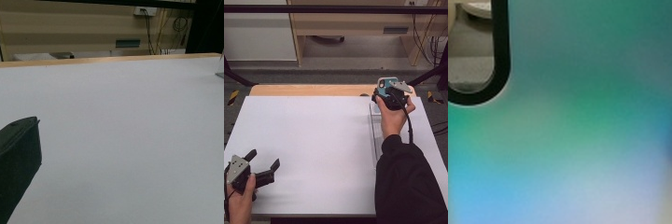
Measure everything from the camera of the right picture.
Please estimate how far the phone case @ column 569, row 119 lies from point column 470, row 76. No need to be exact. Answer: 145 cm.
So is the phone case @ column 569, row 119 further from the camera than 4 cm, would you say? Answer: Yes.
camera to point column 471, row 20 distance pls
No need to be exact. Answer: 186 cm.
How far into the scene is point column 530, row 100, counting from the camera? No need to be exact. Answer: 7 cm.
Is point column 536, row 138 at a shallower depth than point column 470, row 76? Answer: Yes.
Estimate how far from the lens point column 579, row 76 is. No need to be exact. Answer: 7 cm.
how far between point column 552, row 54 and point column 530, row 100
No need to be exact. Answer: 1 cm.
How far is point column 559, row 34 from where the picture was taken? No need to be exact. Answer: 7 cm.
